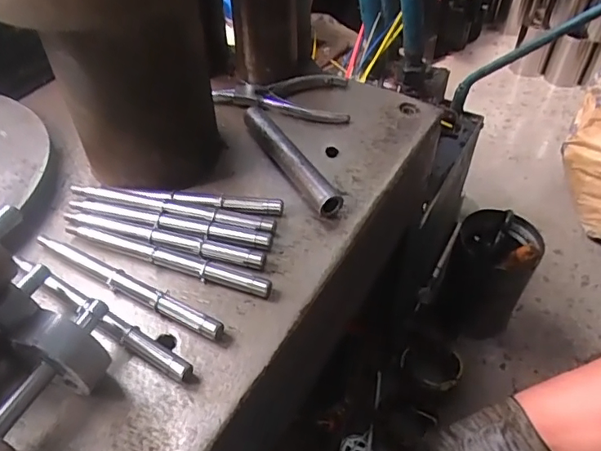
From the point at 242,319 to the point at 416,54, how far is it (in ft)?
1.460

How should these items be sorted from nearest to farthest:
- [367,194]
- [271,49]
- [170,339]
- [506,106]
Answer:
[170,339], [367,194], [271,49], [506,106]

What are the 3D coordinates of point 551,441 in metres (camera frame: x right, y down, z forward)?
(0.206, 0.178, 0.423)

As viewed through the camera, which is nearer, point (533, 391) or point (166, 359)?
point (166, 359)

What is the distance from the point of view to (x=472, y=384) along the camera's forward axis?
762 mm

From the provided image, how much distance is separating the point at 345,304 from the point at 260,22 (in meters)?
0.286

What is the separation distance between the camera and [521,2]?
1.478 metres

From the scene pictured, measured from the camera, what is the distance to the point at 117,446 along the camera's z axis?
0.281m

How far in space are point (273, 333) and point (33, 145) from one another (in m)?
0.273

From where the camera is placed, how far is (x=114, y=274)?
34.9cm

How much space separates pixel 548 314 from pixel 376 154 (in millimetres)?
571

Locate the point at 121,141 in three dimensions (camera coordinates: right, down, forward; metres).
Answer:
(-0.135, -0.063, 0.380)

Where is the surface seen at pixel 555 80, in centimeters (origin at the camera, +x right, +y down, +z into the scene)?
(66.0, -37.5, 133.2)

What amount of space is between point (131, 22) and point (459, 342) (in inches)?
27.51

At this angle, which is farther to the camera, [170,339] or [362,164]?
[362,164]

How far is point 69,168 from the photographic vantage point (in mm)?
444

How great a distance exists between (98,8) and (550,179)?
39.46 inches

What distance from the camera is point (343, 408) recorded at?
0.734 metres

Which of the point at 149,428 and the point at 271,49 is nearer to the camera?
the point at 149,428

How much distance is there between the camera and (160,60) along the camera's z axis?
1.126 ft

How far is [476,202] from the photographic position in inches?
40.27

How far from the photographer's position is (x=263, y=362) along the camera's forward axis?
1.034 ft

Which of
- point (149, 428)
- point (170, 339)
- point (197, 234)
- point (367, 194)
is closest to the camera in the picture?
point (149, 428)
